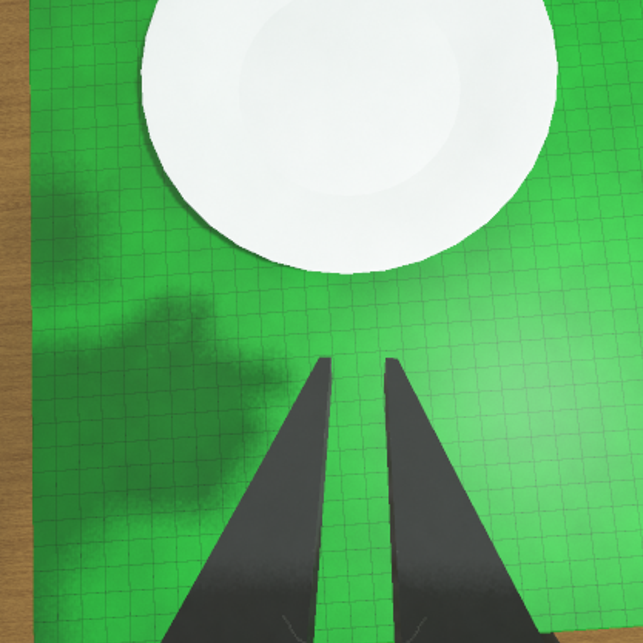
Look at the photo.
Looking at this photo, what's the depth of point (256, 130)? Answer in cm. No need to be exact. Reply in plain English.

The camera is separated from point (256, 130) by 26 cm.

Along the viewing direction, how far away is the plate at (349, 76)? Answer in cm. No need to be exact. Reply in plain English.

Looking through the camera, the plate at (349, 76) is about 26 cm away.

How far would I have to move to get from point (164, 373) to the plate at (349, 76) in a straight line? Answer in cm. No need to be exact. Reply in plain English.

As the crow flies, point (164, 373) to the plate at (349, 76) is 21 cm.

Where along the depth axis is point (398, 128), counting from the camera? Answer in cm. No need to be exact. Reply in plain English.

As far as I can tell, point (398, 128) is 25 cm from the camera.

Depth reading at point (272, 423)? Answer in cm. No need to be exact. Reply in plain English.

The photo places point (272, 423) at a depth of 26 cm.

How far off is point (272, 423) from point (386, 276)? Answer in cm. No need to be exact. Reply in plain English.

The Euclidean distance from point (386, 276) to point (272, 423) measures 11 cm.

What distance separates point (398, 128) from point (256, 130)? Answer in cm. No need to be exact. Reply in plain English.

The Euclidean distance from point (398, 128) to point (256, 130) measures 8 cm.

